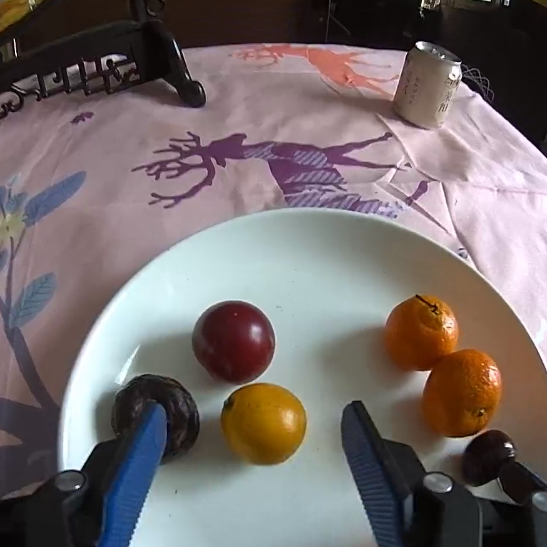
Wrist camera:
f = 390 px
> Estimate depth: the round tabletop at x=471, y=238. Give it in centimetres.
Approximately 26.6 centimetres.
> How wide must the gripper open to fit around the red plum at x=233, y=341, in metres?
Something like 0.039 metres.
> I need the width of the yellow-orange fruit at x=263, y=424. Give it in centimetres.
The yellow-orange fruit at x=263, y=424: about 3.6 centimetres.
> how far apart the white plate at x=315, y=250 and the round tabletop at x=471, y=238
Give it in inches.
5.7 inches
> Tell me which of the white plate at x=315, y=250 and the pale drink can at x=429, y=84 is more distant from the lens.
The pale drink can is the farther one.
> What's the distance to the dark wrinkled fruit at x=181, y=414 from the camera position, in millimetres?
It's about 161 millimetres away.
